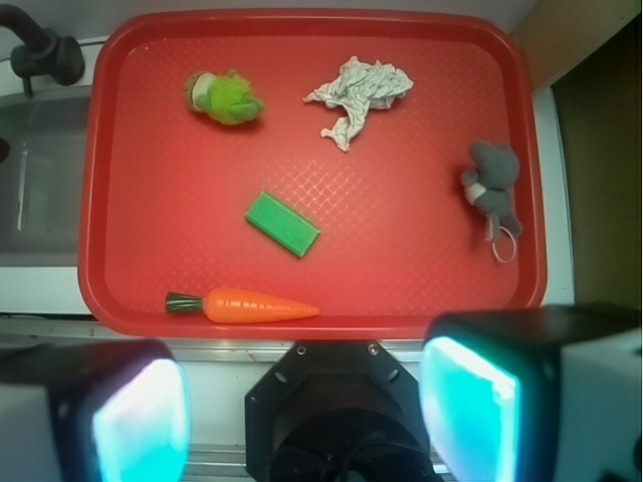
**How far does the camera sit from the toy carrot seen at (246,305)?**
Roughly 27.6 cm.

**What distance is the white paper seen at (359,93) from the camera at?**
Roughly 28.2 cm.

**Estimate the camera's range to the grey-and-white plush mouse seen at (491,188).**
Roughly 26.9 cm.

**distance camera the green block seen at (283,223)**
Roughly 28.4 cm.

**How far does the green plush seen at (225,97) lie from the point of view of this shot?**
Roughly 27.1 cm.

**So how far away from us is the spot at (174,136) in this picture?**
Roughly 30.2 cm.

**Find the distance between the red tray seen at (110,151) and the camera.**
Roughly 30.0 cm.

